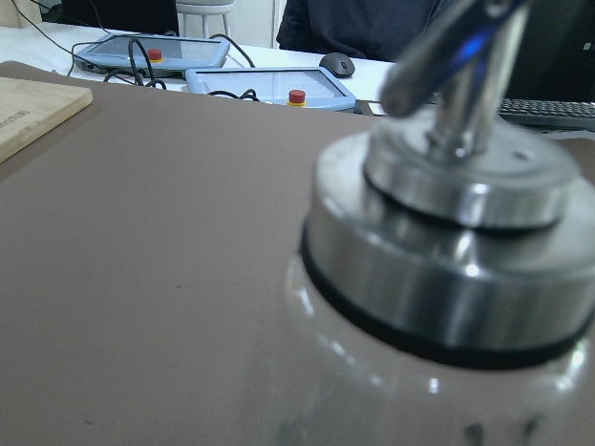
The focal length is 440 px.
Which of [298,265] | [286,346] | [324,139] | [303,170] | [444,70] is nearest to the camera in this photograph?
[444,70]

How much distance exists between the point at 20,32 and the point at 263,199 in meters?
1.088

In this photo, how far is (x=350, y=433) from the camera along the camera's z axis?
8.33 inches

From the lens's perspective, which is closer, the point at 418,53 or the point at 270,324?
the point at 418,53

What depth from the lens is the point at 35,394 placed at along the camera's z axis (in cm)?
21.2

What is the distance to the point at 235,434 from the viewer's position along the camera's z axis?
0.205 meters

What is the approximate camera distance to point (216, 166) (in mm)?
412

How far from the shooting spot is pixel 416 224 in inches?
9.71

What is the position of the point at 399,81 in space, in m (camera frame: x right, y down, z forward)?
(0.050, -0.070, 0.217)

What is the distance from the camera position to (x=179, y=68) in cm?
88.6

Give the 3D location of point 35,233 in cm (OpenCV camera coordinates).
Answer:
(-18.5, 0.7, 31.1)

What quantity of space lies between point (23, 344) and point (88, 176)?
183 mm

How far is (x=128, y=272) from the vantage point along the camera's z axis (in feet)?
0.942

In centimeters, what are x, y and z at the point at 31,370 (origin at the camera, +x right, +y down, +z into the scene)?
(-13.5, 7.5, 22.3)

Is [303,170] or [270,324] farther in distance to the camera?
[303,170]

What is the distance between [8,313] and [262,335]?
14.5cm

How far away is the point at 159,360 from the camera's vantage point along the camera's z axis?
0.234 meters

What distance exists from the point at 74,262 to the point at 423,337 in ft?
0.735

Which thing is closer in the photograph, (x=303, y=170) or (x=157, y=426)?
(x=157, y=426)

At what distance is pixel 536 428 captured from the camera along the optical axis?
22.2cm

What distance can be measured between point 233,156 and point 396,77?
24.2 centimetres

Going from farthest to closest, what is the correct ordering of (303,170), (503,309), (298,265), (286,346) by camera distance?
(303,170) → (298,265) → (286,346) → (503,309)

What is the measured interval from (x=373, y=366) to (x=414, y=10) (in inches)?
47.58
